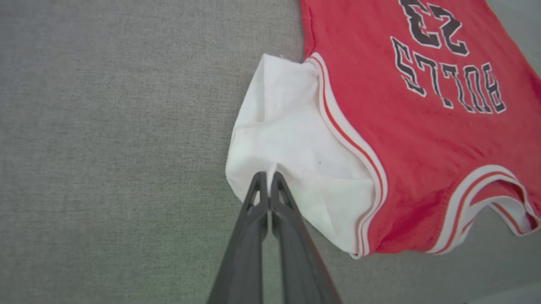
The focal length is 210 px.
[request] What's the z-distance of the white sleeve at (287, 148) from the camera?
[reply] approx. 5.5 inches
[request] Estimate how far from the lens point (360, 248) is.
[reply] approx. 5.3 inches
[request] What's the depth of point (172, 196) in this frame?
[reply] approx. 5.2 inches
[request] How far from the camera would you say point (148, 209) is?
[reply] approx. 5.1 inches
